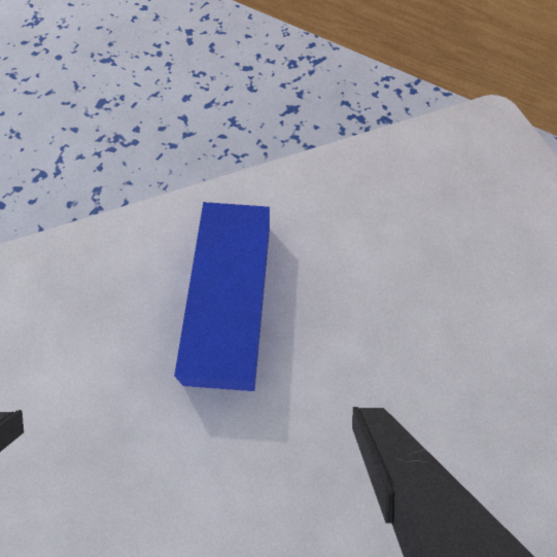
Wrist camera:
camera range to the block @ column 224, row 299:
24.7 cm
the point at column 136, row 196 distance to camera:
30.6 cm
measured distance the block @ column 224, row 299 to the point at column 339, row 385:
8.1 cm
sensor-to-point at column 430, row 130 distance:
33.4 cm
